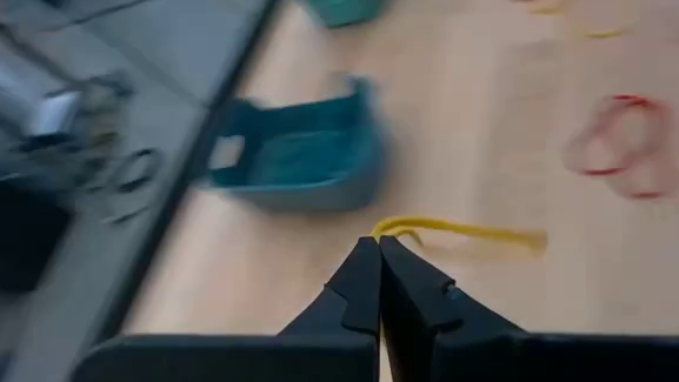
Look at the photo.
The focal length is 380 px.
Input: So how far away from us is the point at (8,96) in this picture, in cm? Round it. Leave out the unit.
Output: 257
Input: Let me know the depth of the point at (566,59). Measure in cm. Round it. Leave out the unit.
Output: 30
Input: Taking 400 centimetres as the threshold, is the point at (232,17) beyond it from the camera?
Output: No.
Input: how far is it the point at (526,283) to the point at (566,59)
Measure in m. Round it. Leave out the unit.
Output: 0.18
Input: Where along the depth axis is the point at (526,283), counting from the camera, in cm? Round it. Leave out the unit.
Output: 23
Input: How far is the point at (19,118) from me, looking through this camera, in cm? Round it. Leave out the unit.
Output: 254
